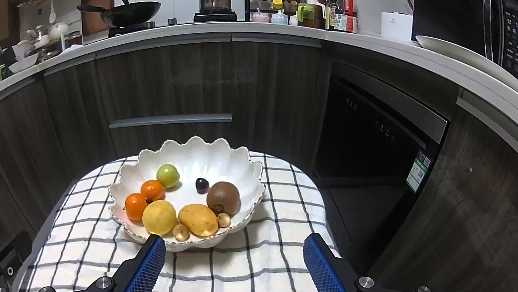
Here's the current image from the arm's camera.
If the mango rolls and bumps the dishwasher, does the dishwasher get pushed right or left as the camera sees it?
A) left B) right
Answer:
B
Camera's view: is rightward or leftward the way to push the dishwasher so it ends up touching the lemon?
A) rightward B) leftward
Answer:
B
If you stood in front of the camera looking at it, would the lemon be on your left?
A) yes B) no
Answer:
B
